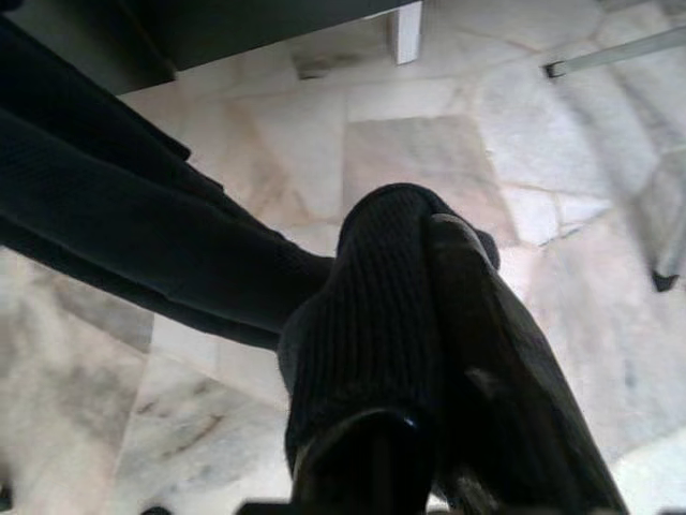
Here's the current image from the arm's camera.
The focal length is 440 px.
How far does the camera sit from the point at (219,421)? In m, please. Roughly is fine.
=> 0.66
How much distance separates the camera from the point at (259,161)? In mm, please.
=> 788
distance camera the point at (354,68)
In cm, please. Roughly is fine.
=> 82
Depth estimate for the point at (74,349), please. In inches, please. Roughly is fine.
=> 28
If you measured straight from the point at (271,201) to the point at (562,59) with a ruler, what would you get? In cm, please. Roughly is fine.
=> 59
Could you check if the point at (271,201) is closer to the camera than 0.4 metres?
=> Nope
